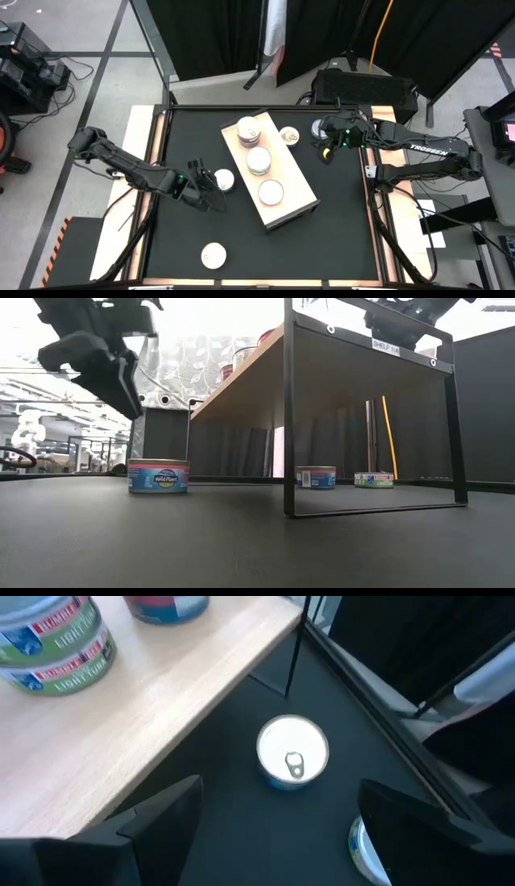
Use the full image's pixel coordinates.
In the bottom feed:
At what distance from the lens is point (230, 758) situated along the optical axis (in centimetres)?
34.2

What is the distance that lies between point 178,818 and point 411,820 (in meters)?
0.07

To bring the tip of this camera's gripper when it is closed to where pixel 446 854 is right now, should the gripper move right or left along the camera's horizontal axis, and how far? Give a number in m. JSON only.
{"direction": "right", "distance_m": 0.036}

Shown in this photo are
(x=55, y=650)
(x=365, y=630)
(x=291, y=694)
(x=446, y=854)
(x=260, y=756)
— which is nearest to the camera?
(x=446, y=854)

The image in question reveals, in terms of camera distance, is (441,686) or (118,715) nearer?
(118,715)

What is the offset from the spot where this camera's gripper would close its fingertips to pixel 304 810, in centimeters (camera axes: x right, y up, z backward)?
(4.6, -6.4, -20.6)

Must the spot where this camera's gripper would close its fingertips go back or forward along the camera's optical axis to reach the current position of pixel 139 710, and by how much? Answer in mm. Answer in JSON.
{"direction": "forward", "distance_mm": 86}

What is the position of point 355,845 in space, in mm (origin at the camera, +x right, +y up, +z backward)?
(103, -107, -271)

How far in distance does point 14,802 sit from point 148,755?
8.3 centimetres

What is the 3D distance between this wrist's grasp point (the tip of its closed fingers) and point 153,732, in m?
0.12

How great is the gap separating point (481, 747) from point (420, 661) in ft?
1.55

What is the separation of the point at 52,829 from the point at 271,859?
20.9cm

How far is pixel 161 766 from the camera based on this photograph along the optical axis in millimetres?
329

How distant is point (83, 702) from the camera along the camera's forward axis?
0.20 m

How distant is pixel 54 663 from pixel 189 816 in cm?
16.1

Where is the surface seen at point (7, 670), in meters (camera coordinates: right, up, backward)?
(-0.165, 0.047, -0.169)

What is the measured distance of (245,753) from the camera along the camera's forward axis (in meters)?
0.35

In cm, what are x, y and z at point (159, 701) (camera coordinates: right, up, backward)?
(-7.6, 3.2, -20.0)

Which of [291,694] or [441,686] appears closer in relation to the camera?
[291,694]

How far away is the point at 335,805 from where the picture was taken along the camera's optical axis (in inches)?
12.61

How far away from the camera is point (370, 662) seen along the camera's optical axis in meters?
1.47

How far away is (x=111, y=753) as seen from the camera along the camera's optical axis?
17.9 cm

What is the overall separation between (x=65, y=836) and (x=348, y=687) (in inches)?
15.11

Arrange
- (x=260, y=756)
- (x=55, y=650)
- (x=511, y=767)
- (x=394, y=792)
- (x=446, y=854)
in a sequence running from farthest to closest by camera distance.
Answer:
(x=511, y=767), (x=260, y=756), (x=55, y=650), (x=394, y=792), (x=446, y=854)

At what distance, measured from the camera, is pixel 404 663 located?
4.280 ft

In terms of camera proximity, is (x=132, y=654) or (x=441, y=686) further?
(x=441, y=686)

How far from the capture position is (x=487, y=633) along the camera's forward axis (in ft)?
3.19
